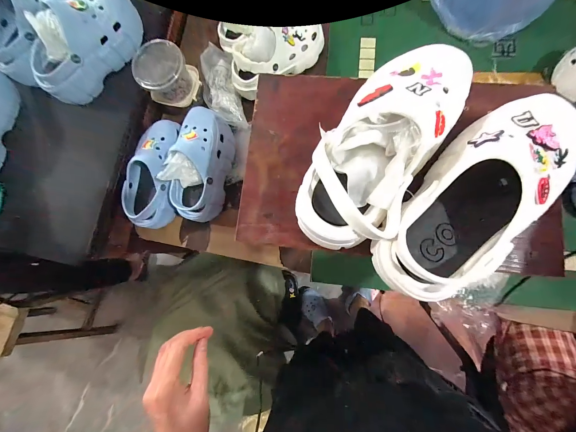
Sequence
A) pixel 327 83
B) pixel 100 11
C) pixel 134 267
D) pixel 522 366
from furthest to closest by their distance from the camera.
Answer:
pixel 134 267, pixel 522 366, pixel 100 11, pixel 327 83

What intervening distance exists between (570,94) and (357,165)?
2.051 feet

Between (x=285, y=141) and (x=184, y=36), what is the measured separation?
60.5 centimetres

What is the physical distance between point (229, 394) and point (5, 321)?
77.4cm

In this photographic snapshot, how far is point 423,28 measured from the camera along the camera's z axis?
640 mm

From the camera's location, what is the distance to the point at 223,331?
37.13 inches

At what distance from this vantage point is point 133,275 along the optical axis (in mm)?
1276

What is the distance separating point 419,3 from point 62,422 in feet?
7.389

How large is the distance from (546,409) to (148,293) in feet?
4.974

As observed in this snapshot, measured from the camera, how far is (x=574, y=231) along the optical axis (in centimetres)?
57.3

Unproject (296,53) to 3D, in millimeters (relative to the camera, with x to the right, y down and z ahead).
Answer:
(21, -388, 590)

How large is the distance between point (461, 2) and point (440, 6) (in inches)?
1.82

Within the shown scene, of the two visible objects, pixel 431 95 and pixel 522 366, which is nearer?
pixel 431 95

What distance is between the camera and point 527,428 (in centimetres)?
63.4

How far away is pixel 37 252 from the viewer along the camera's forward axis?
559mm

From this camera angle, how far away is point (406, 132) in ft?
0.705

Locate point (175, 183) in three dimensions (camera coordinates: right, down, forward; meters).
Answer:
(-0.252, -0.072, 0.552)

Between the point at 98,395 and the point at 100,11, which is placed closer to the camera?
the point at 100,11

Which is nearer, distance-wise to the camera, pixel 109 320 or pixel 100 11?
pixel 100 11

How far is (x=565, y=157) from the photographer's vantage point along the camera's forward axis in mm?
232

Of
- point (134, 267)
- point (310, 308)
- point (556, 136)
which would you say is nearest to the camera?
point (556, 136)

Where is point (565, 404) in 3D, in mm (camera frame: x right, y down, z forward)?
(663, 450, 589)

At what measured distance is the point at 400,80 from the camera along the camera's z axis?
0.816 feet
